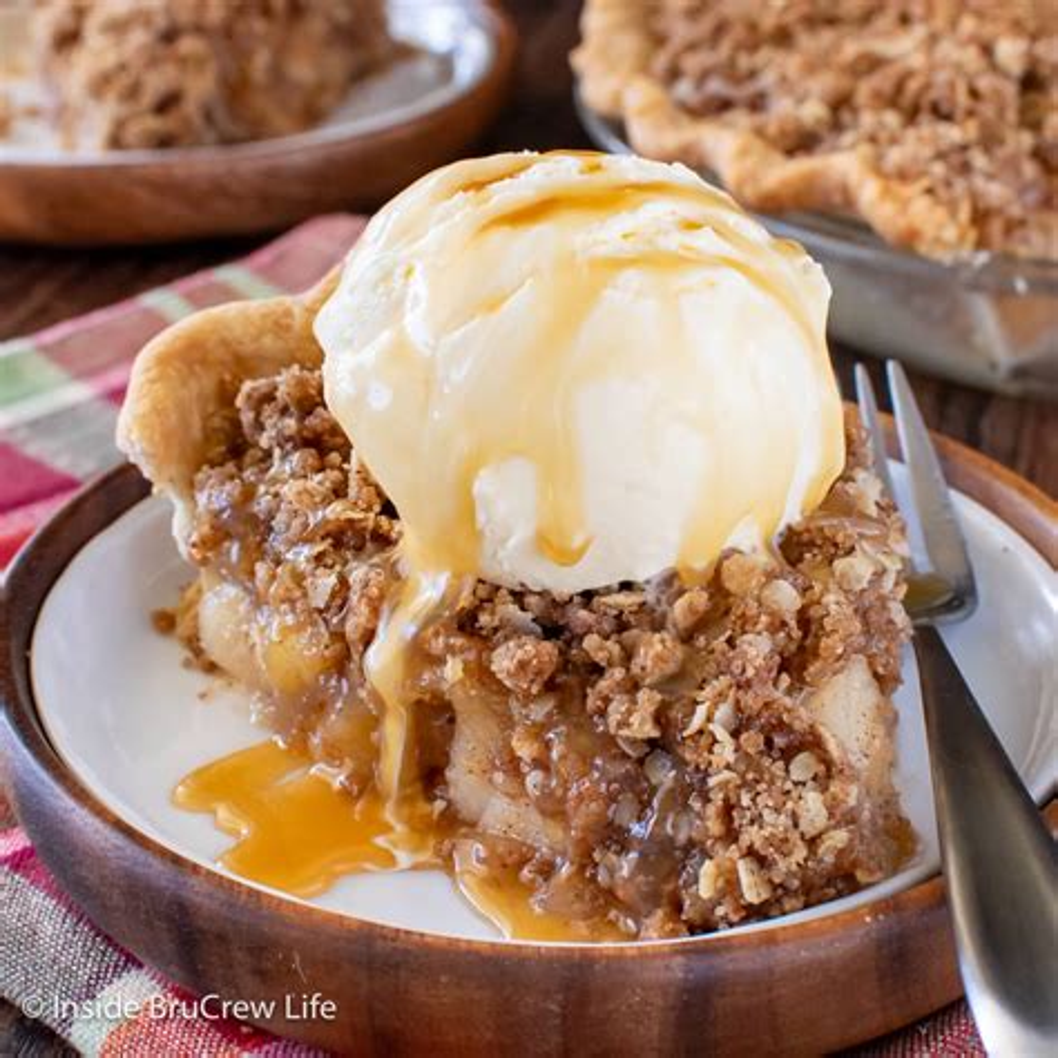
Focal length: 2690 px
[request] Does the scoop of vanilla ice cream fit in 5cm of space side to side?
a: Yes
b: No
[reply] b
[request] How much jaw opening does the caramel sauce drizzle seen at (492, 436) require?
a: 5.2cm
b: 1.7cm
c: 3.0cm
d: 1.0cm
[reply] a
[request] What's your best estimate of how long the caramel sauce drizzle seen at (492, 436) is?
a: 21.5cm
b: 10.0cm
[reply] b
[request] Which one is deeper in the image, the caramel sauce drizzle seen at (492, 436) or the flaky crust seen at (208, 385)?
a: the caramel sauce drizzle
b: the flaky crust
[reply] b
